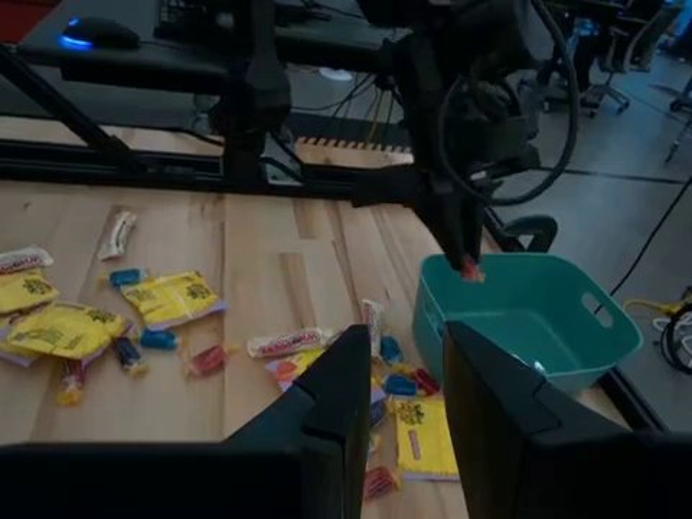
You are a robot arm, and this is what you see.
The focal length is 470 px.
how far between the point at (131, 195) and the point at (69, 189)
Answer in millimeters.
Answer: Approx. 73 mm
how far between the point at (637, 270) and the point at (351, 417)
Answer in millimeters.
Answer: Approx. 2768 mm
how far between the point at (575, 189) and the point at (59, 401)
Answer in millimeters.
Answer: Approx. 3264 mm
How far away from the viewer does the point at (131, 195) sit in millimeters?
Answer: Approx. 608 mm
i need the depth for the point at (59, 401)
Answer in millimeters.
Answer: Approx. 365 mm
